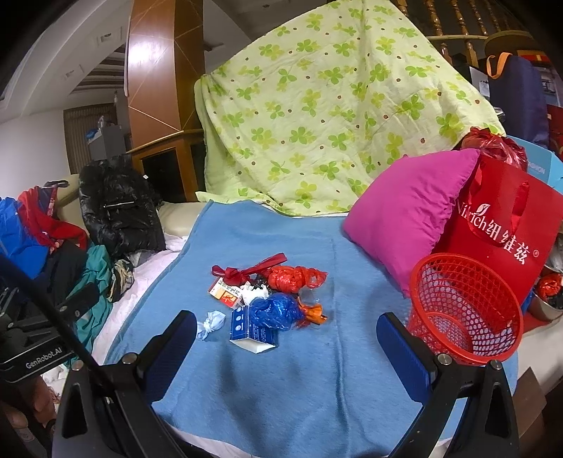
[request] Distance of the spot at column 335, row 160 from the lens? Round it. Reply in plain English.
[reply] The distance between the lens and the spot at column 335, row 160 is 100 centimetres.
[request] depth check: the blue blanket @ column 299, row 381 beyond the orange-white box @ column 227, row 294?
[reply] No
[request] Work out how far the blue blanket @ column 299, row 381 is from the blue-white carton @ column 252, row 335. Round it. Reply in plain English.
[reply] Taking depth into account, the blue blanket @ column 299, row 381 and the blue-white carton @ column 252, row 335 are 11 centimetres apart.
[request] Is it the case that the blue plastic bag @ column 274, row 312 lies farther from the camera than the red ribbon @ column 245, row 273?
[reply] No
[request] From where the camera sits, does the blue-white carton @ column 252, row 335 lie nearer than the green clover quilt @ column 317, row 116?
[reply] Yes
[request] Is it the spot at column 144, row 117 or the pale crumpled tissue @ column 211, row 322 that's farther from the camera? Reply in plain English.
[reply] Between the pale crumpled tissue @ column 211, row 322 and the spot at column 144, row 117, the one that lies farther from the camera is the spot at column 144, row 117.
